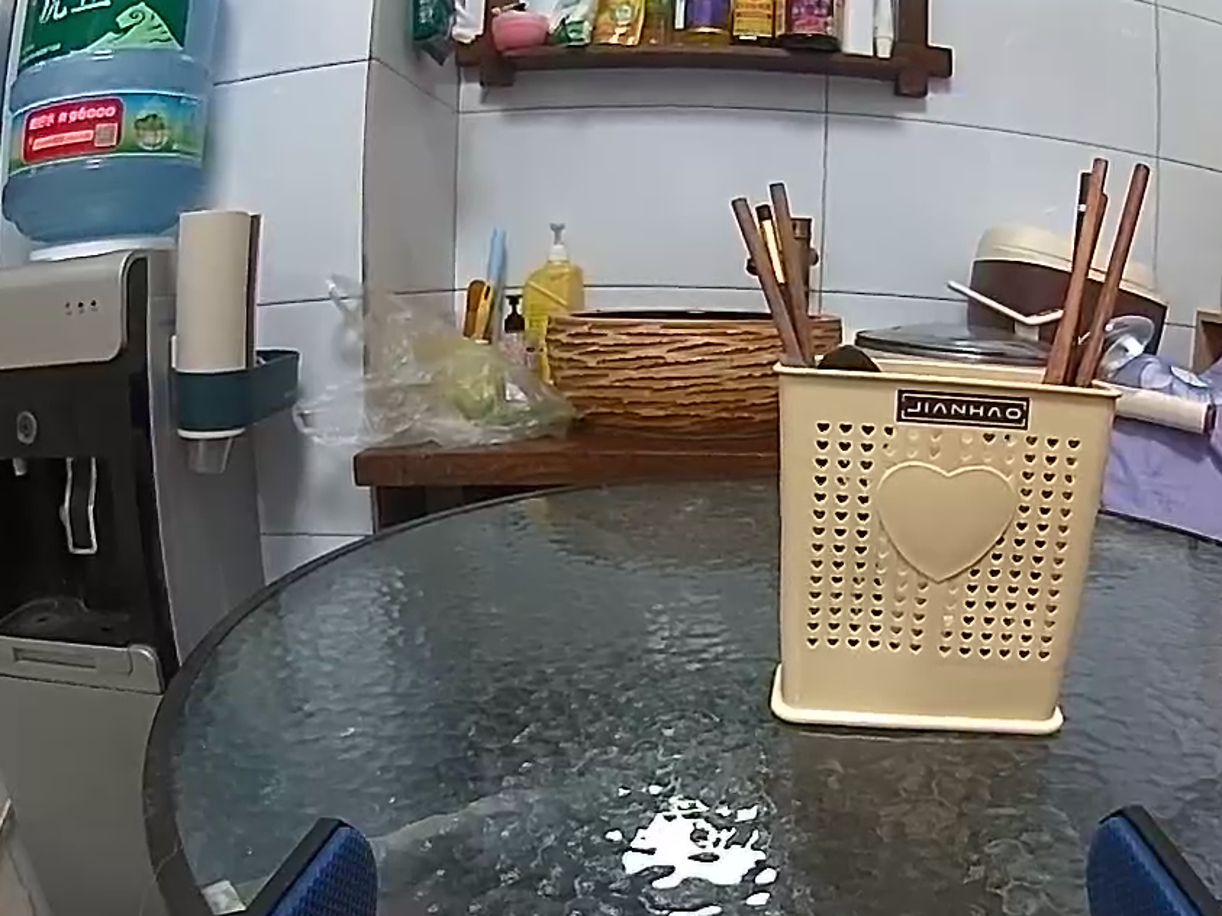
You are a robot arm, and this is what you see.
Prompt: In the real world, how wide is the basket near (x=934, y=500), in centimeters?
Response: Looks like 13.1 cm.

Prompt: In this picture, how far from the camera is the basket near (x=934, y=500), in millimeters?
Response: About 353 mm.

